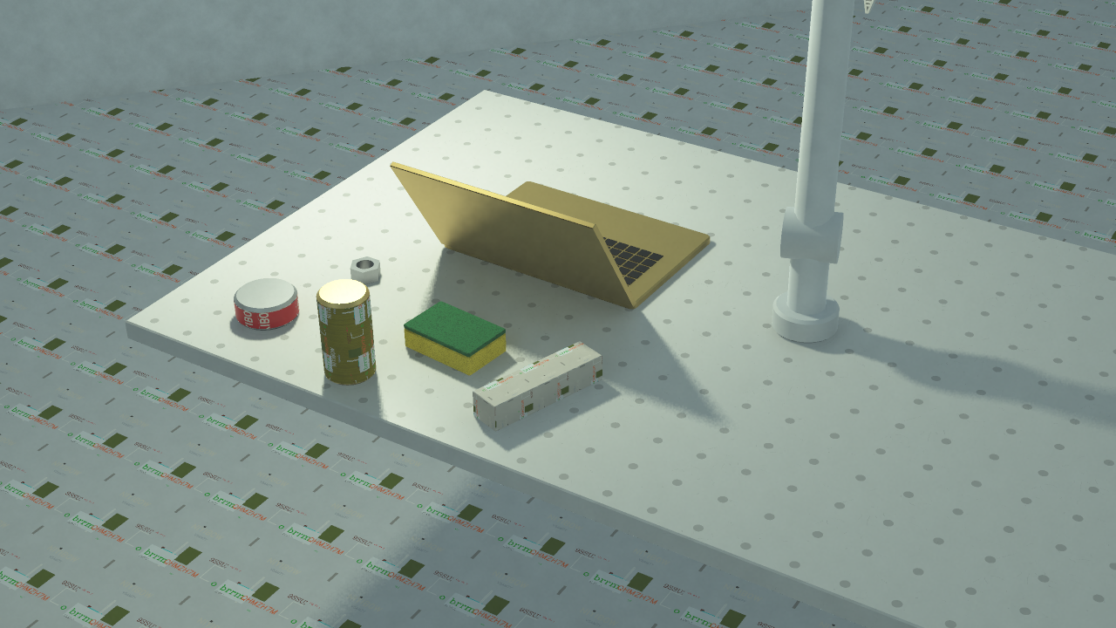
Input: Quick check: how far is the sponge located at x=455, y=337 from the can located at x=266, y=303? Round it. Tell me briefly.
Output: Just about 0.3 m.
Input: Please report the distance between the lens and the nut. Round it. Tell me briefly.
Output: Somewhere near 2.3 m.
Input: how far the nut located at x=365, y=269 from the laptop located at x=555, y=235
Round it. Tell me briefly.
Output: Estimated: 0.3 m.
